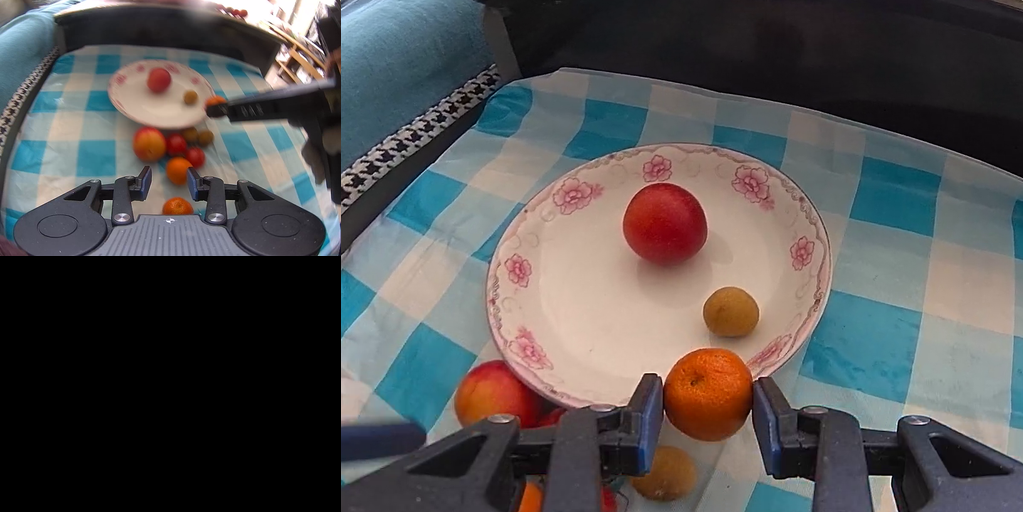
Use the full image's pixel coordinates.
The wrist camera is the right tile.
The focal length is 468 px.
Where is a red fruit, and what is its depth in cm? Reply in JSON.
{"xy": [665, 224], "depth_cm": 24.7}
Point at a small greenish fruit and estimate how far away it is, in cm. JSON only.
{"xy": [731, 311], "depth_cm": 22.4}
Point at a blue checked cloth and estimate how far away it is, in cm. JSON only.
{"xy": [952, 282], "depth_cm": 24.7}
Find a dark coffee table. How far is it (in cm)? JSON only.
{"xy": [827, 31], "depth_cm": 26.0}
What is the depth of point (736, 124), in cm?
33.3
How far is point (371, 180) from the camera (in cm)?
30.0
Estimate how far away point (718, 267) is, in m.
0.265
